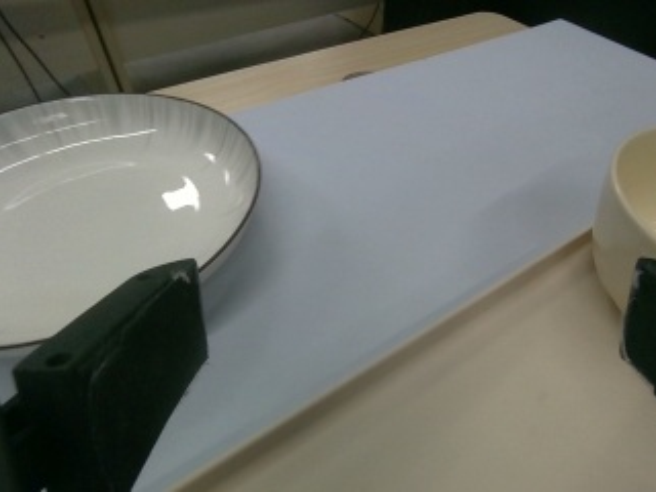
> Give the depth of the spot at (454, 363) relative to the camera.
about 7.5 inches
> Which is further into the scene, the spot at (316, 333) or the spot at (169, 78)?
the spot at (169, 78)
> What distance separates the spot at (50, 87) from the spot at (169, 78)?
about 14.2 inches
> Next: depth of the spot at (50, 87) minus depth of the spot at (542, 62).
about 31.7 inches
